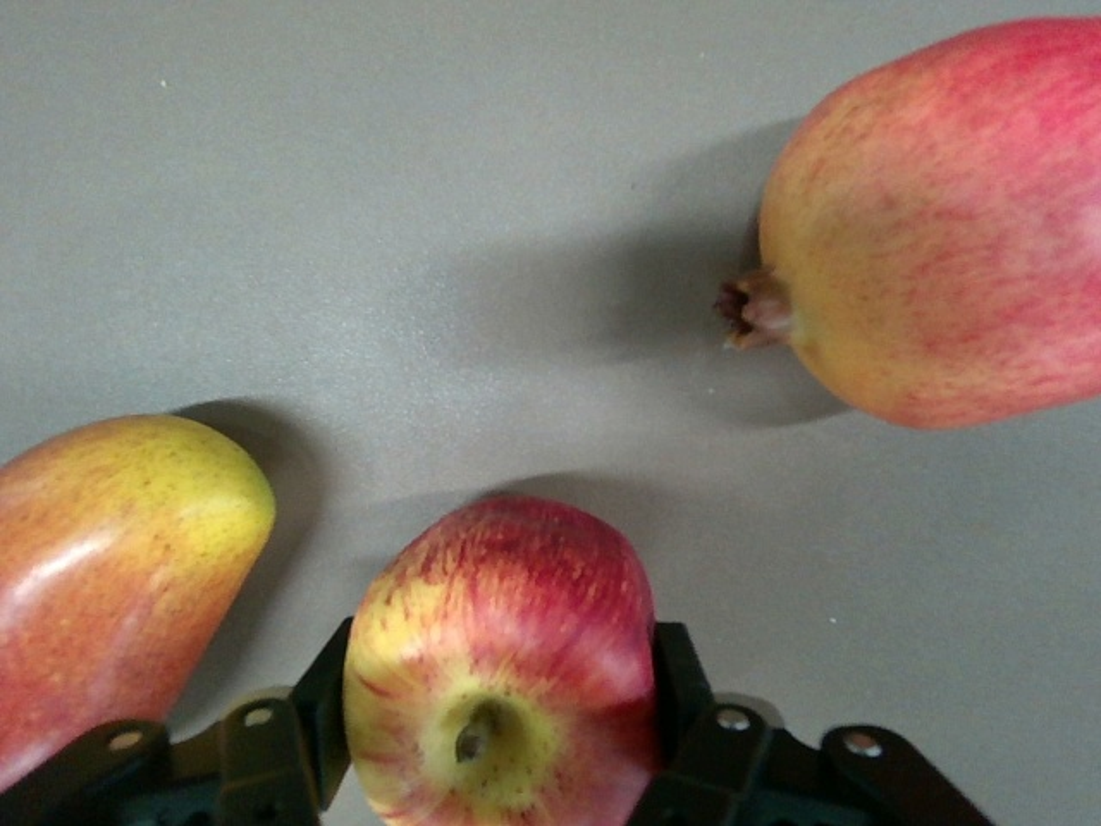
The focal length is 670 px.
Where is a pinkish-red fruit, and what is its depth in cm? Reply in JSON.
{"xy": [926, 279], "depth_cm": 10.6}
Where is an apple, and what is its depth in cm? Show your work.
Position in the image: (503, 706)
Endpoints: (346, 660), (651, 660)
Apparent span = 651 - 346 = 305 px
Physical span ≈ 5.7 cm
Depth = focal length · physical span / apparent span = 670 · 5.7 / 305 = 12.5 cm
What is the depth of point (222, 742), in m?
0.106
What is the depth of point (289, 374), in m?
0.178
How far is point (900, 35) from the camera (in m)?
0.159
